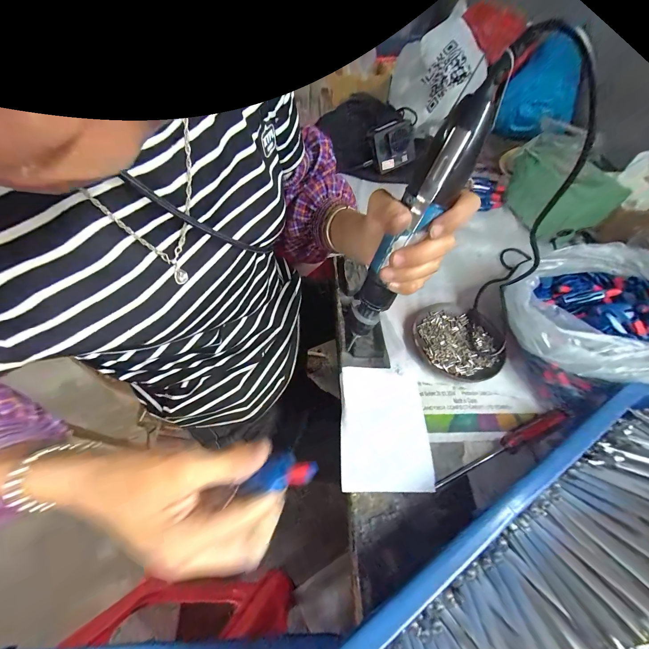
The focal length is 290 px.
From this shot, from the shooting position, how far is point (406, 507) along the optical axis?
11.28 inches

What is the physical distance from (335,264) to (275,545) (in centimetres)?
74.0

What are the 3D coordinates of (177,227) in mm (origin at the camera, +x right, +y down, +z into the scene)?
(-113, -74, 220)

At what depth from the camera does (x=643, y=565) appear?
0.21 meters

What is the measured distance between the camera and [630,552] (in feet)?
0.70

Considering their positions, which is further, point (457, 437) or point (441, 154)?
point (457, 437)

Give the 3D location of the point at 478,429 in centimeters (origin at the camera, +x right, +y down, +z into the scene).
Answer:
(18.0, 12.3, 33.7)

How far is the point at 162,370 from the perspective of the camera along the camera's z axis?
1.098 ft

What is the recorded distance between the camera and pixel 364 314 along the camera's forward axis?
299 mm

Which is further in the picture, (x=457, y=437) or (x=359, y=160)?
(x=359, y=160)

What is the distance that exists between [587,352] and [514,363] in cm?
7.3

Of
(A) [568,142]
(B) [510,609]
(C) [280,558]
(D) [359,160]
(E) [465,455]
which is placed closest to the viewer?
(B) [510,609]

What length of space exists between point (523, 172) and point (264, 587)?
1037 mm

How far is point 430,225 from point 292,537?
855mm

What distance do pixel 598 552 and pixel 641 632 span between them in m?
0.05

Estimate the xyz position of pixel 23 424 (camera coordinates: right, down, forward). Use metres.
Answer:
(-0.242, 0.081, 0.231)

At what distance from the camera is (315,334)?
61.0 cm

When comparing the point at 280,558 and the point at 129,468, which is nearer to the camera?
the point at 129,468

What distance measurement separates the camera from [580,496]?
0.852ft

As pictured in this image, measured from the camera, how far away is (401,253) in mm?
230

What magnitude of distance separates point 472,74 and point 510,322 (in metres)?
0.60

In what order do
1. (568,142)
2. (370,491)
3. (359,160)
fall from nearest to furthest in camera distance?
1. (370,491)
2. (568,142)
3. (359,160)

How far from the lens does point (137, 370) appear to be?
12.87 inches
